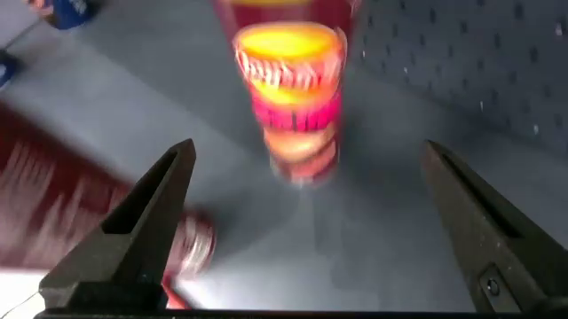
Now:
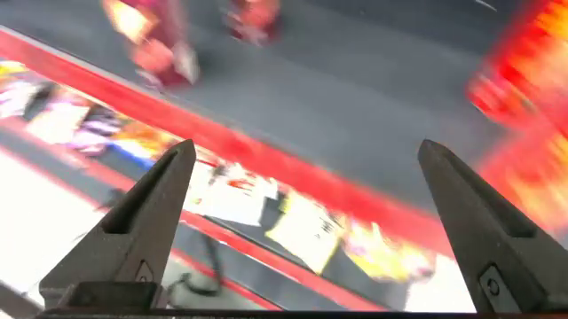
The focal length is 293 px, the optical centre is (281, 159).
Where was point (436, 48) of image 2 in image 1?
out of view
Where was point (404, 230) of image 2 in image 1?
out of view
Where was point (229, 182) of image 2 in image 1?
hidden
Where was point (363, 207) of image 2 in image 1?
out of view
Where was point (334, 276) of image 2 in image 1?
out of view
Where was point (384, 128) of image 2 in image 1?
out of view
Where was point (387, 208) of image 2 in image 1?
out of view
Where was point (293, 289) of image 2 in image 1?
out of view
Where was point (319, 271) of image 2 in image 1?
out of view
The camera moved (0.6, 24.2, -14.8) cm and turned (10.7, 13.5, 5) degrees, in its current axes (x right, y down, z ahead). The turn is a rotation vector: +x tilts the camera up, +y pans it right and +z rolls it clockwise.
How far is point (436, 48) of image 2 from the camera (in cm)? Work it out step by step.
Same point in image 1: out of view, so can't triangulate
Depth ≈ 43.4 cm
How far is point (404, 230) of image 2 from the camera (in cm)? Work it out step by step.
Same point in image 1: out of view, so can't triangulate
Depth ≈ 29.3 cm
